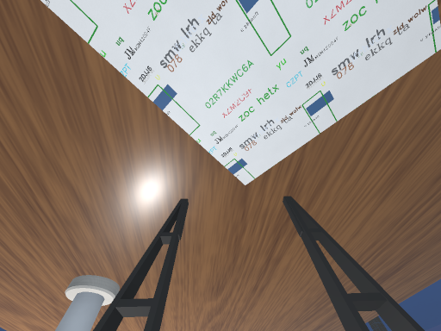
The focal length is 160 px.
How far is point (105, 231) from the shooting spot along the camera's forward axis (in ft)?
0.811

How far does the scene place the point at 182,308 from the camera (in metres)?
0.415

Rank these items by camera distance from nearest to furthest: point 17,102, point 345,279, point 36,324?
1. point 17,102
2. point 345,279
3. point 36,324

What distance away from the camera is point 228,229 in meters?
0.255

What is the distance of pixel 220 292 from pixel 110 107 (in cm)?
41.7

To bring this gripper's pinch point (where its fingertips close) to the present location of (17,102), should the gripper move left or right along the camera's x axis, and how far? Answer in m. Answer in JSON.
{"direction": "left", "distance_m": 0.194}

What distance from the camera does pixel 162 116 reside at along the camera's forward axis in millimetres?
160

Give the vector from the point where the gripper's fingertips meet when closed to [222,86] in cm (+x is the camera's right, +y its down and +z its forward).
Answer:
(-0.9, -9.5, 3.1)

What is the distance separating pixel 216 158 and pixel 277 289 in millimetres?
375

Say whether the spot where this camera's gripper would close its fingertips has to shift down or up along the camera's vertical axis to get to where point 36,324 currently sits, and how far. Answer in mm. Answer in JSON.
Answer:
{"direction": "down", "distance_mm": 402}

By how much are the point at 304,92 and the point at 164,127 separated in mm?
137

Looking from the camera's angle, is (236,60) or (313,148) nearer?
(236,60)

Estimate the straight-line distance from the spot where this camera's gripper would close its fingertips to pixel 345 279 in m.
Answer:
0.423

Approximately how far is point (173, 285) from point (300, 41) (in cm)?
44.6

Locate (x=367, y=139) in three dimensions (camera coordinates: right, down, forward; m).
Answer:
(0.162, -0.029, 0.180)

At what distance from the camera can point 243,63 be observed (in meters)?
0.138

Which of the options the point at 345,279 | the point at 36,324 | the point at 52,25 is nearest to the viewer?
the point at 52,25

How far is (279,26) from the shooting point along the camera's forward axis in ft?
0.413

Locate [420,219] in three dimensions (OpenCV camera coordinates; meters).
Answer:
(0.312, 0.084, 0.257)

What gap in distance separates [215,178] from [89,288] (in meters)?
0.327

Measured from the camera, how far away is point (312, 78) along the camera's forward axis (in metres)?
0.146

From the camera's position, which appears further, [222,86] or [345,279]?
[345,279]

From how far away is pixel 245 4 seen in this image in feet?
0.390

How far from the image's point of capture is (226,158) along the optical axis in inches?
7.36

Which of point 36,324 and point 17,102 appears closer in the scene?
point 17,102

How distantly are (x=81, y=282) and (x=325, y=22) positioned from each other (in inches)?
19.71

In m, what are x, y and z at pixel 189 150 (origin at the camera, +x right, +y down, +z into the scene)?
(-0.033, -0.016, 0.180)
